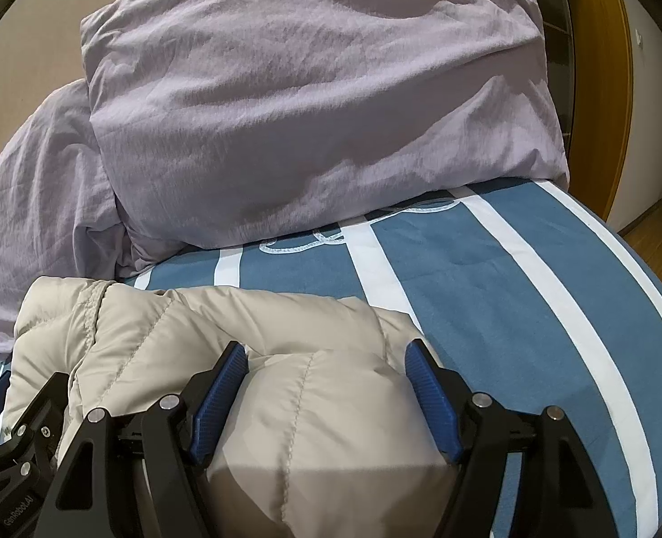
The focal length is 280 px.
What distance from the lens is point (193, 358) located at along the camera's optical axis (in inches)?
4.14

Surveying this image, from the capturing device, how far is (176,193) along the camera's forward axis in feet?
0.727

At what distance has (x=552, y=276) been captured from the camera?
17.0cm

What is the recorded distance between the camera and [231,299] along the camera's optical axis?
13.9 cm

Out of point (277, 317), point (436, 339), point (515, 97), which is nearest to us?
point (277, 317)

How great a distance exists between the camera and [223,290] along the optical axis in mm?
146

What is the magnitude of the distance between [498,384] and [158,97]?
1.109 ft

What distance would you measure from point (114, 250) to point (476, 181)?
0.438 metres

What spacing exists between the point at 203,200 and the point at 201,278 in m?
0.077

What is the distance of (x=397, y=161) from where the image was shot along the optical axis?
0.232m

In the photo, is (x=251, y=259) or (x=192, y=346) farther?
(x=251, y=259)

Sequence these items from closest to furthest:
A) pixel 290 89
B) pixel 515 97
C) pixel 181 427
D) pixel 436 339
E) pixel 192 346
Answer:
pixel 181 427 < pixel 192 346 < pixel 436 339 < pixel 290 89 < pixel 515 97

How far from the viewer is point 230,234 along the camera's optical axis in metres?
0.257

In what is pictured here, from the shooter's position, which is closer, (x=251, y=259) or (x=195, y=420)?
(x=195, y=420)

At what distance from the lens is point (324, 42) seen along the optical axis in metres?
0.179

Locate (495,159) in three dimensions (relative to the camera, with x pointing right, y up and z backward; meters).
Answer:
(0.173, 0.116, -0.238)

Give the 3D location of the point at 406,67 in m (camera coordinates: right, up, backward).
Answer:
(0.068, 0.179, -0.191)

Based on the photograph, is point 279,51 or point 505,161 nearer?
point 279,51

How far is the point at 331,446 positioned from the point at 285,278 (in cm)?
17.0

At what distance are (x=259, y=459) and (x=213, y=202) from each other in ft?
0.729

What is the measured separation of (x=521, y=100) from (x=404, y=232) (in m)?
0.243

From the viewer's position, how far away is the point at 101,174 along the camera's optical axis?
23.2 centimetres

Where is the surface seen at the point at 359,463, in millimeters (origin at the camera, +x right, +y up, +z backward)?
(8, -53, -62)
